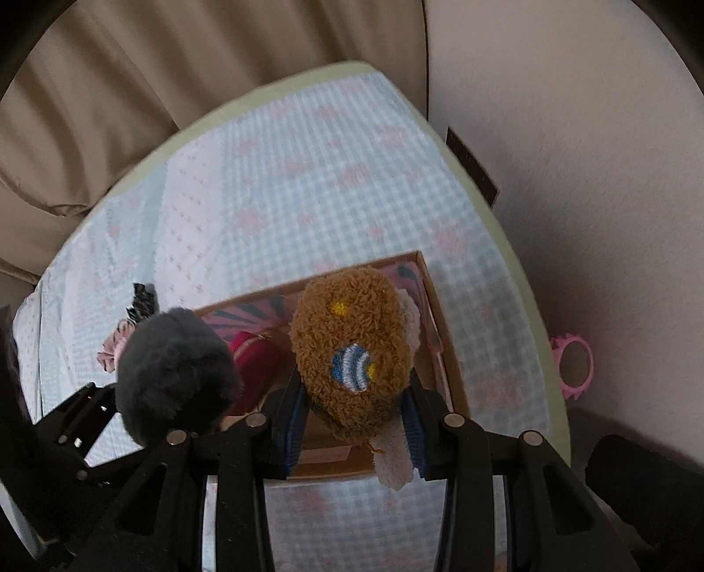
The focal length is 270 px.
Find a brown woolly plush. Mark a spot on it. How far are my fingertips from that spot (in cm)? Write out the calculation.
Where the fingertips would meet: pixel (355, 375), depth ≈ 12.9 cm
Brown woolly plush: pixel (352, 347), depth ≈ 9.6 cm
Ahead = object depth - fingertip depth = 9.6 - 12.9 = -3.3 cm
Right of the fingertips ≈ -0.1 cm
Down from the fingertips ≈ -2.0 cm
Total distance = sqrt(ahead^2 + right^2 + down^2) = sqrt((-3.3)^2 + (-0.1)^2 + (-2.0)^2) = 3.9 cm
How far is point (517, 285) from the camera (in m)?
0.279
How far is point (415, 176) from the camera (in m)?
0.349
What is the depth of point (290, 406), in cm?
8.4
